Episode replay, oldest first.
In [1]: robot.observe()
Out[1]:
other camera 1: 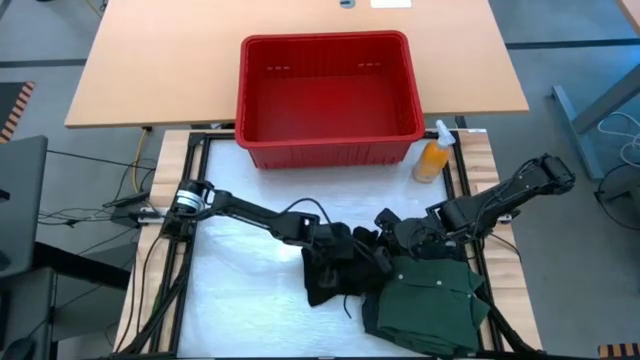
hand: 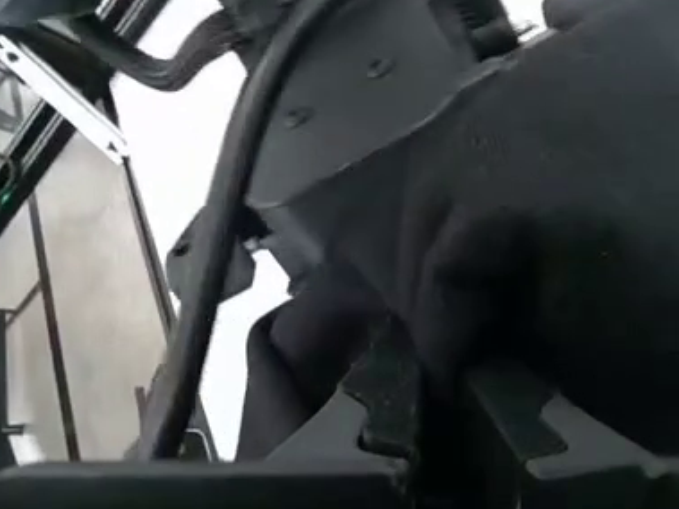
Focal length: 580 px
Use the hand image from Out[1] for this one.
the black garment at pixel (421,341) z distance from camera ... 0.1 m
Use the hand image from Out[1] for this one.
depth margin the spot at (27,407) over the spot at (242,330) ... 2.0 m
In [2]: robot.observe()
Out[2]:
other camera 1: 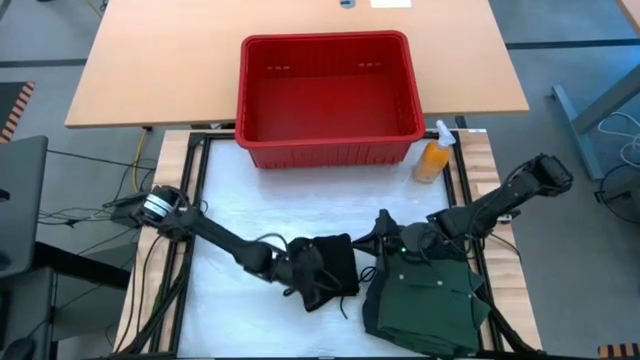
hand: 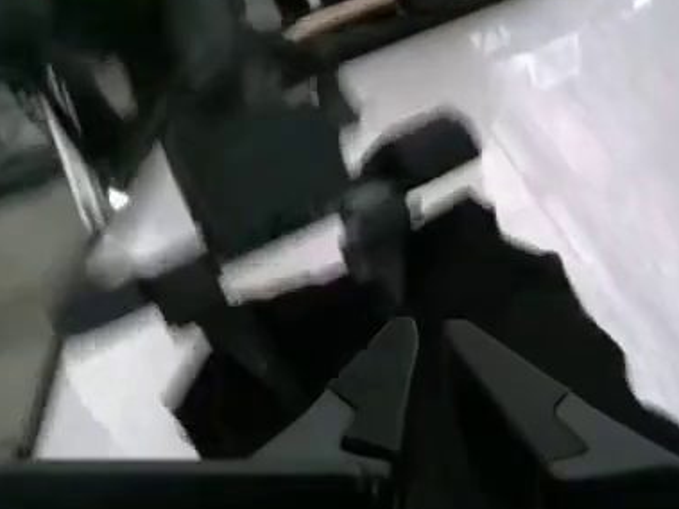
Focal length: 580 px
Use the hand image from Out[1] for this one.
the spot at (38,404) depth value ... 2.4 m
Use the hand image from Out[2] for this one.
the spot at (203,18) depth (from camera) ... 0.2 m
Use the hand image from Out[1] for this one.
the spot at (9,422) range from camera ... 2.5 m
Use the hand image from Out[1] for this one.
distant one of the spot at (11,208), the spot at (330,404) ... the spot at (11,208)
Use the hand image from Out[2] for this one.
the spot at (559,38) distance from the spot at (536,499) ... 0.5 m
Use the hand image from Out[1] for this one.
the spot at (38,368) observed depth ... 2.5 m
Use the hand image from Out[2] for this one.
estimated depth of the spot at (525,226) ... 0.4 m
